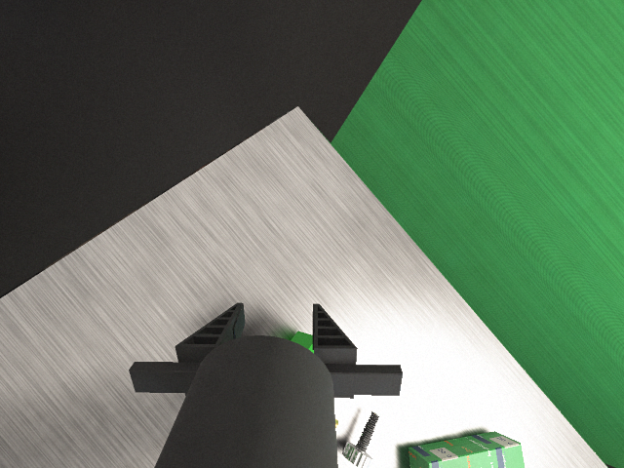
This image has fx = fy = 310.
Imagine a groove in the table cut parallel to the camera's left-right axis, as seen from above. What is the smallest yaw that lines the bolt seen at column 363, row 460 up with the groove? 59 degrees.
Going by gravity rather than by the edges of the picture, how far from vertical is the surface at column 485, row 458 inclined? 90 degrees.
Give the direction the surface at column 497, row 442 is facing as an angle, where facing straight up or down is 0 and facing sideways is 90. 89 degrees.
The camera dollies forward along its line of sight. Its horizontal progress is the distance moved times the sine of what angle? 20 degrees.
